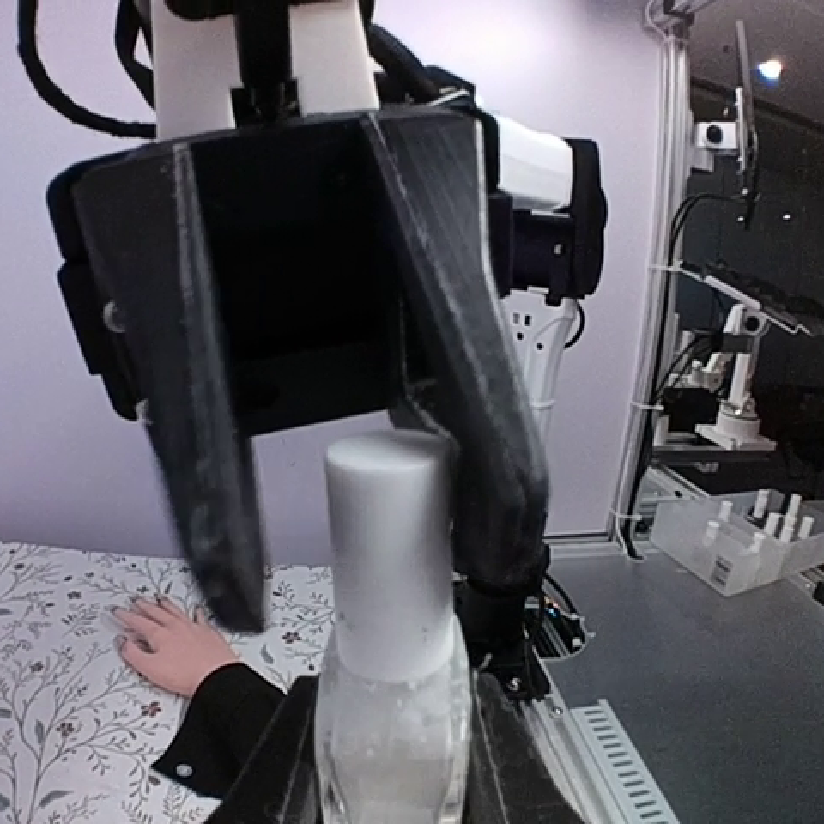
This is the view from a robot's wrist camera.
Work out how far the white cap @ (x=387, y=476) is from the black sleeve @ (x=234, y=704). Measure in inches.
15.6 in.

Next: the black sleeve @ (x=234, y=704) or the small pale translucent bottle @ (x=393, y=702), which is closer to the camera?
The small pale translucent bottle.

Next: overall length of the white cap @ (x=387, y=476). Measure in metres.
0.033 m.

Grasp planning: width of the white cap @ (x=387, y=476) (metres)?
0.014 m.

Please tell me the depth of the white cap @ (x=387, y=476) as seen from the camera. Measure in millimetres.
67 mm.

